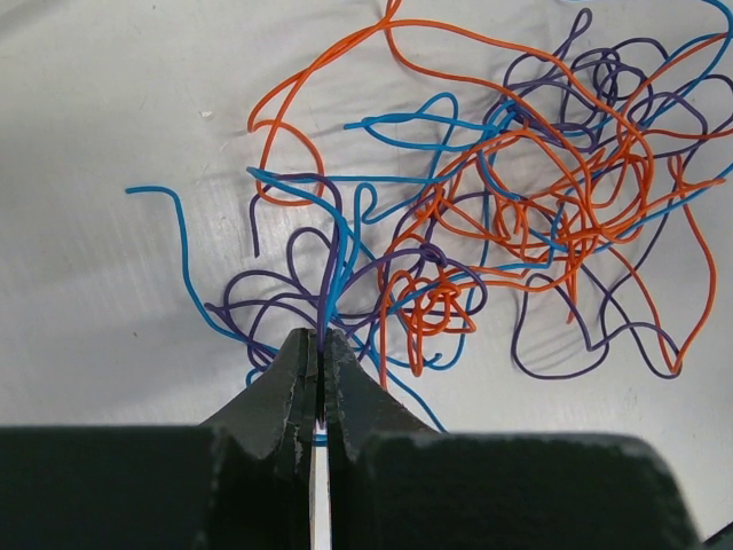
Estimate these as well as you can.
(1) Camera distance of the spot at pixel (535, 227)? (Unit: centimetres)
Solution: Approximately 24.0cm
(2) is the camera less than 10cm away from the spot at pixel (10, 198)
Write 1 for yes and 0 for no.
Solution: 0
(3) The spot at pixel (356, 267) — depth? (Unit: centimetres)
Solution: Approximately 20.6cm
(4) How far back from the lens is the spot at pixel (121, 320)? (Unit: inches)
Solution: Approximately 6.8in
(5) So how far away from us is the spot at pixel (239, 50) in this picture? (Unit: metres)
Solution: Approximately 0.183m
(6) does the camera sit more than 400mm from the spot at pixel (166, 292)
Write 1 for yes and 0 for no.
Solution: 0
